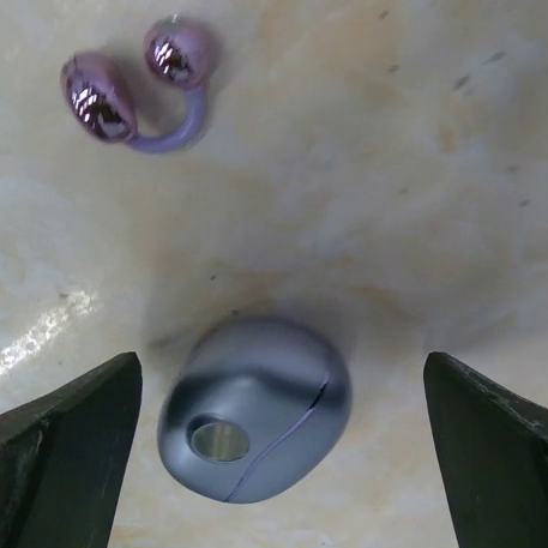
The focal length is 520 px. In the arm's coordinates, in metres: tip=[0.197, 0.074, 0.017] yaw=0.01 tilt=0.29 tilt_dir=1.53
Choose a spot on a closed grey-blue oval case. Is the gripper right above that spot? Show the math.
Closed grey-blue oval case: at (256, 409)
Going straight down, the gripper lands at: (282, 362)
Gap right in the image ≈ -0.007 m
Gap up in the image ≈ 0.000 m
Image right, in the arm's axes = (cos(yaw), sin(yaw)) = (cos(0.01), sin(0.01)) = (1.000, 0.010)
Image up, in the arm's axes = (-sin(yaw), cos(yaw)) = (-0.010, 1.000)
Move = gap right × image right + gap up × image up = -0.007 × (1.000, 0.010) + 0.000 × (-0.010, 1.000) = (-0.007, 0.000) m
Goal = tip + move = (0.197, 0.074) + (-0.007, 0.000) = (0.190, 0.074) m
Distance to move = √((-0.007)² + 0.000²) = 0.007 m
Lined up (within 0.02 m)? 0.007 < 0.02, so yes
